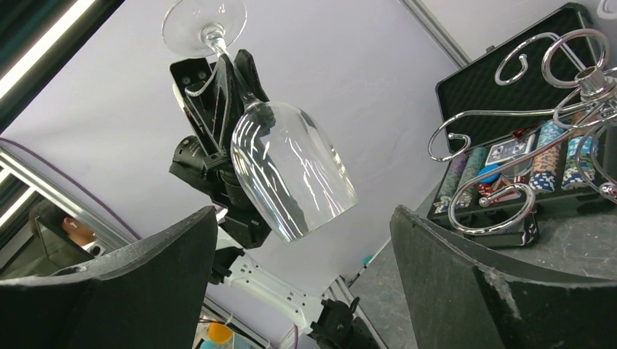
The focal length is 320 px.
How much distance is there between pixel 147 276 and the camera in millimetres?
83

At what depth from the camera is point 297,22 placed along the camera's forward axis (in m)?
0.84

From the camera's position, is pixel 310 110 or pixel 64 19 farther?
pixel 64 19

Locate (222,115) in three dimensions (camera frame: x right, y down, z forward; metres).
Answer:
(-0.068, -0.049, 0.254)

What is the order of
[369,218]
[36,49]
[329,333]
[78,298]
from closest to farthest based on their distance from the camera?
[78,298]
[329,333]
[369,218]
[36,49]

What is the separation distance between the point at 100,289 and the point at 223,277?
0.57 metres

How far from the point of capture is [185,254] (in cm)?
10.8

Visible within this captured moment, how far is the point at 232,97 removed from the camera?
0.744 ft

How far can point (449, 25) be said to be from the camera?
870 mm

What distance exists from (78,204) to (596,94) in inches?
37.81

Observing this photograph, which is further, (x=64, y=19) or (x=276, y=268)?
(x=64, y=19)

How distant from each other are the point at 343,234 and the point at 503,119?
0.51m

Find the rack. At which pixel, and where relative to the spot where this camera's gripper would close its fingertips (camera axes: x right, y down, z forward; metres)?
[509, 113], offset (0.456, -0.157, 0.550)

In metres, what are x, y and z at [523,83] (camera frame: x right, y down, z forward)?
(0.466, -0.197, 0.670)

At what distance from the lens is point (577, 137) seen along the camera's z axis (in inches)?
20.55

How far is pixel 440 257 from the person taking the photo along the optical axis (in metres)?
0.09

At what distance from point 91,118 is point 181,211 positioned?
32.2 cm

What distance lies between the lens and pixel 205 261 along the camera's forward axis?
12.9 cm
